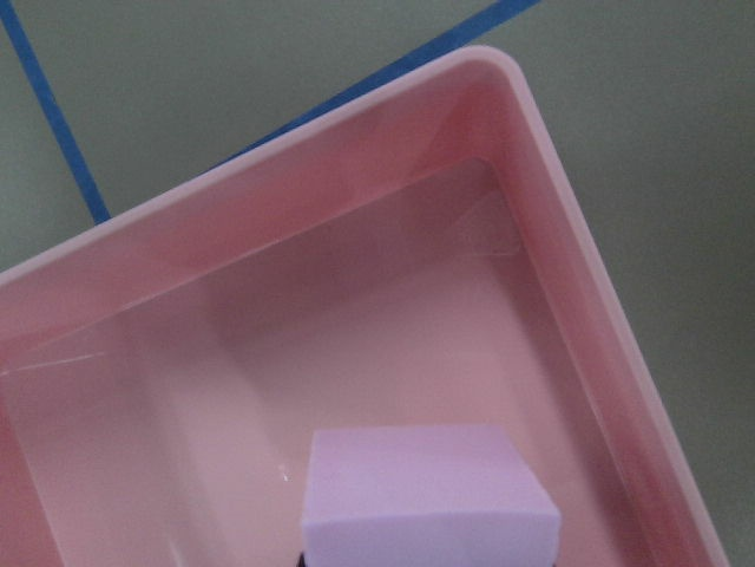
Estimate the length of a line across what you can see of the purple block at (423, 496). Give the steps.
Physical span ≈ 5.6 cm
Edges: (306, 496), (547, 496)
Apparent span = 547 − 306 = 241 px
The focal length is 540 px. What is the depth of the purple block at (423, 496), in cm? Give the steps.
Depth = focal length × physical span / apparent span = 540 × 5.6 / 241 = 12.5 cm
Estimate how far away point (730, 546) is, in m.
0.240
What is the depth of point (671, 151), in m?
0.240
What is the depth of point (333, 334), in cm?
27.2
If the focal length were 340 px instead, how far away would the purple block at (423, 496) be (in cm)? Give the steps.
Depth = focal length × physical span / apparent span = 340 × 5.6 / 241 = 7.9 cm
